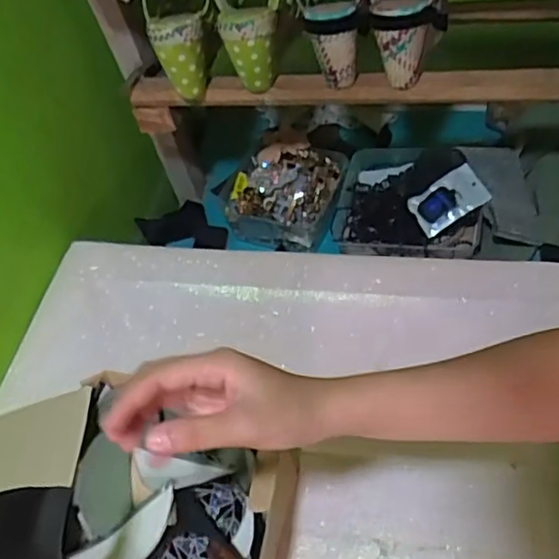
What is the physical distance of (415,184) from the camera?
0.865 metres

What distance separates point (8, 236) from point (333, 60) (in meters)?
0.413

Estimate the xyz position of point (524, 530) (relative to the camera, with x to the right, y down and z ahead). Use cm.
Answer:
(21.2, 21.7, 49.8)

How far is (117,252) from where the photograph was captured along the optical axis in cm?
76.7

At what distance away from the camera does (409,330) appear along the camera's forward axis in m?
0.657

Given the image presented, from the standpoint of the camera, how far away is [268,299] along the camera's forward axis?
699 millimetres

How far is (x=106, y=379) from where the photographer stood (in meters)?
0.560

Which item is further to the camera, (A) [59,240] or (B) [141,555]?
(A) [59,240]

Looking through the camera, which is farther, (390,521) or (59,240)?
(59,240)

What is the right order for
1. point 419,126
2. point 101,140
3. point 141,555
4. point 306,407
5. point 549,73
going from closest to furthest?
point 306,407 → point 141,555 → point 549,73 → point 101,140 → point 419,126

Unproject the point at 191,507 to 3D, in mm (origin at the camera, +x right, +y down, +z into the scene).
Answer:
(-70, 182, 481)

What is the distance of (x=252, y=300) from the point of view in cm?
70.0

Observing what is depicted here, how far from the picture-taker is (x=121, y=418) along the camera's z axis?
1.131 feet

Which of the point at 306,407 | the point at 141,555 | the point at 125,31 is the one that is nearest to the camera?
the point at 306,407

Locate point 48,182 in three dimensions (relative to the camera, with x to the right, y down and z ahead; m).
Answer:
(-0.292, -0.120, 0.833)

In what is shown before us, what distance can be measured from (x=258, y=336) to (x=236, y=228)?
28.8cm

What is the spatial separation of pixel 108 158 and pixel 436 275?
513 millimetres

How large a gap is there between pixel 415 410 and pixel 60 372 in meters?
0.469

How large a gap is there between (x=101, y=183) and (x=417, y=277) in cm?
49.2

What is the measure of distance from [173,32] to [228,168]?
329 mm

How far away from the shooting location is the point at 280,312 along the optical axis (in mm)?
690

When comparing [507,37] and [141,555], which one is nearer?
[141,555]

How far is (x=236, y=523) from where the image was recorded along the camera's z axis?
18.70 inches
